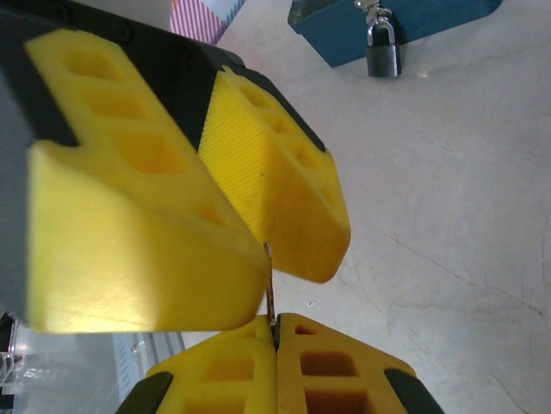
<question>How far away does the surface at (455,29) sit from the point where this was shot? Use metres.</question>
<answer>Around 0.291m.</answer>
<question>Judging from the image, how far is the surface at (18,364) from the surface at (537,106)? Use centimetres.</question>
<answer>Around 99.9cm.</answer>
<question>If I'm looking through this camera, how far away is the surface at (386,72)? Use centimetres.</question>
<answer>Around 31.3cm.</answer>
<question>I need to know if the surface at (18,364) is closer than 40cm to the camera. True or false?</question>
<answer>False.</answer>
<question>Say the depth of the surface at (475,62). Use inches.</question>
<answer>Around 10.6in.</answer>
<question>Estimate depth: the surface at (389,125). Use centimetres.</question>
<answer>Around 30.4cm.</answer>
